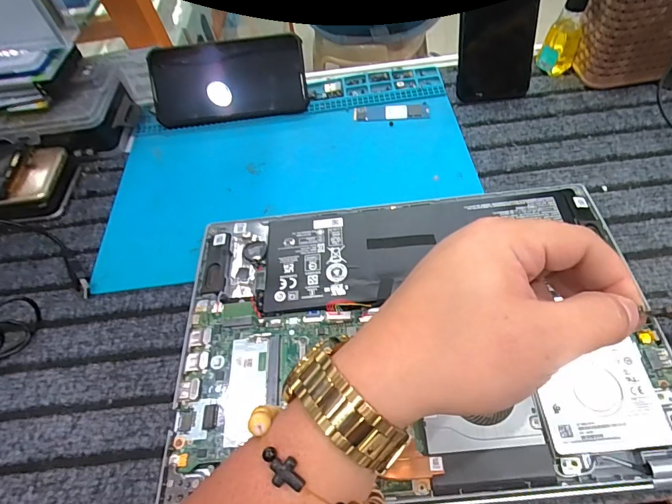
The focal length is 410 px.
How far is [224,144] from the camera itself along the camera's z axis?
439 millimetres

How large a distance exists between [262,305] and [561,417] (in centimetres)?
21.3

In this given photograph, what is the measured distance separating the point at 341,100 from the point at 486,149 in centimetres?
16.7

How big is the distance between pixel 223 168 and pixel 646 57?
434 mm

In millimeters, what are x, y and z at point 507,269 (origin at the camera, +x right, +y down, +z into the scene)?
(74, 7, 172)

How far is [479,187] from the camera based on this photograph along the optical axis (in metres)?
0.363

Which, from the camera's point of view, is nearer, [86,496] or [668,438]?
[668,438]

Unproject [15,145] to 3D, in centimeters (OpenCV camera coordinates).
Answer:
(-30.9, -10.4, 42.1)

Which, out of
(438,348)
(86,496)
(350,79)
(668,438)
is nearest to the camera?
(438,348)

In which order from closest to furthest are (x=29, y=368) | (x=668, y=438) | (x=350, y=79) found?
1. (x=668, y=438)
2. (x=29, y=368)
3. (x=350, y=79)

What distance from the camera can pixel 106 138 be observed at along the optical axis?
1.453ft

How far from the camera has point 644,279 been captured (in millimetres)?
297

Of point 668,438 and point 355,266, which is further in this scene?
point 355,266

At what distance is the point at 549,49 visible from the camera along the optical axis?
429 mm

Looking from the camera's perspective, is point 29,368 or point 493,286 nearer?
point 493,286

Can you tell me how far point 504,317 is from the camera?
15.8cm

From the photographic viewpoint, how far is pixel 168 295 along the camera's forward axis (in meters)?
0.348

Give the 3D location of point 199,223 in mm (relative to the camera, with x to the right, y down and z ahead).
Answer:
(-124, -26, 385)

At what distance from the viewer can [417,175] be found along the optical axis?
15.03 inches

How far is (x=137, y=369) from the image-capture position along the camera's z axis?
12.52 inches

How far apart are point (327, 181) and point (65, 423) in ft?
0.908

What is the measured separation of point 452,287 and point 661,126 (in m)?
0.365

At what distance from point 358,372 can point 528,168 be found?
0.295 m
